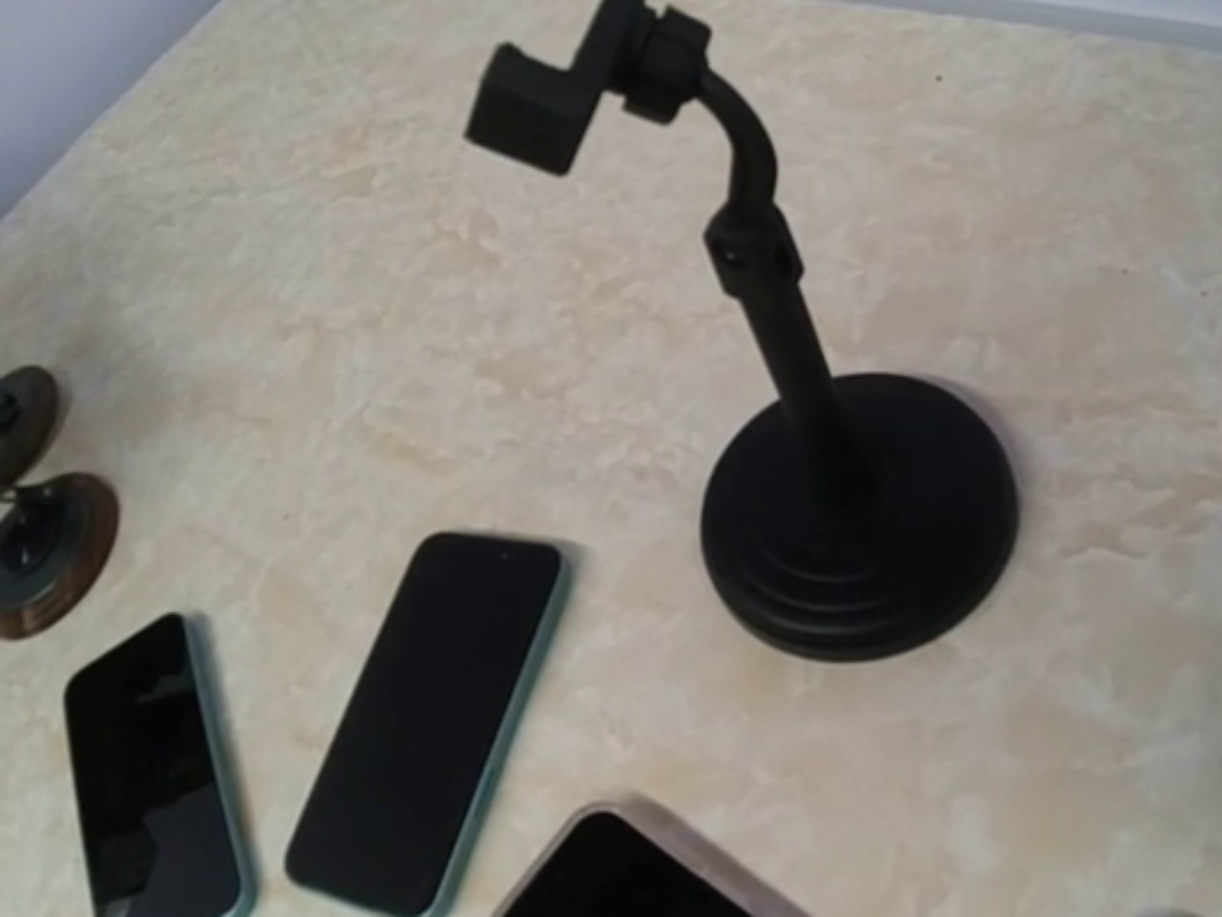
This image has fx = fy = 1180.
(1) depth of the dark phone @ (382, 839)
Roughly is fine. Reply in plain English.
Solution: The distance from the camera to the dark phone @ (382, 839) is 0.39 m.
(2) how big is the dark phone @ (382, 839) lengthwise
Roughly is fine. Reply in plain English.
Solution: End to end, the dark phone @ (382, 839) spans about 0.14 m.
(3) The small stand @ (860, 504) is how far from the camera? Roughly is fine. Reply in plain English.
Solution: The small stand @ (860, 504) appears at a camera distance of 0.40 m.
